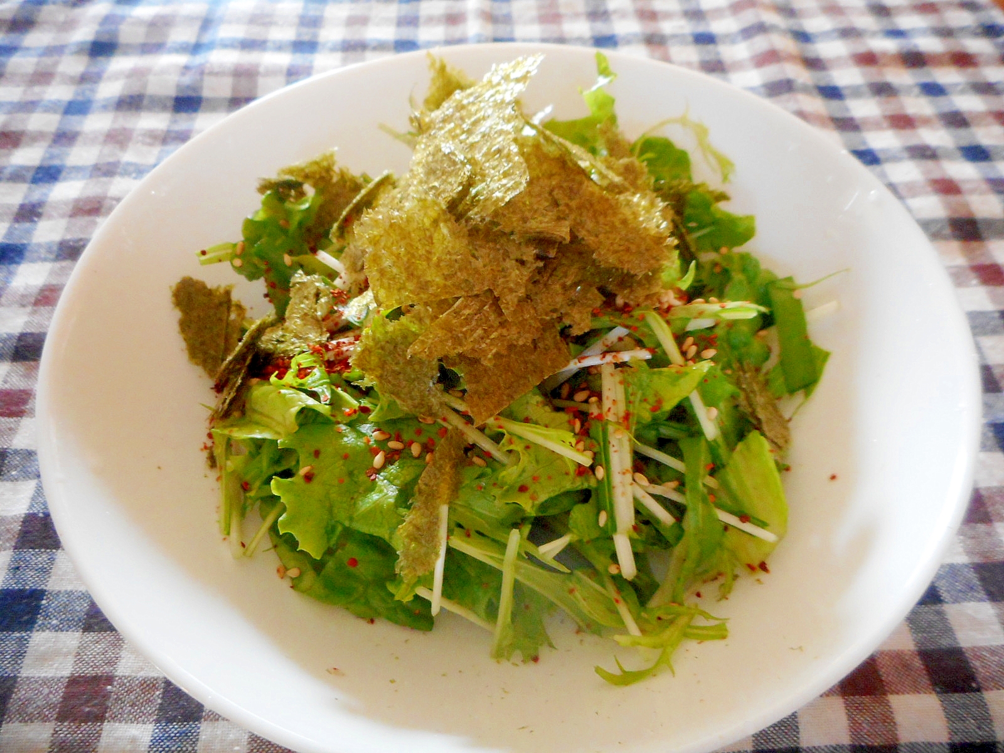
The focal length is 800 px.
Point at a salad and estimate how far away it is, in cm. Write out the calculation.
Location: (509, 379)
Opposite edges: (178, 304), (785, 440)
Size in pixels = sqrt((785 - 178)^2 + (440 - 304)^2) = 622 px
True size: about 14.5 cm
Depth = focal length * true size / size in pixels = 800 * 14.5 / 622 = 18.6 cm
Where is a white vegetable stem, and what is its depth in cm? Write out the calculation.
Location: (620, 466)
Opposite edges: (612, 364), (627, 578)
Size in pixels = sqrt((627 - 612)^2 + (578 - 364)^2) = 215 px
True size: about 5.0 cm
Depth = focal length * true size / size in pixels = 800 * 5.0 / 215 = 18.6 cm
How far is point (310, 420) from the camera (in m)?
0.189
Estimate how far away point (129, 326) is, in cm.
19.5
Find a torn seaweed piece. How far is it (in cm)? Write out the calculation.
Location: (427, 511)
Opposite edges: (401, 592), (455, 431)
Size in pixels = sqrt((455 - 401)^2 + (592 - 431)^2) = 170 px
True size: about 3.7 cm
Depth = focal length * true size / size in pixels = 800 * 3.7 / 170 = 17.4 cm
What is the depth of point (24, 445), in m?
0.230
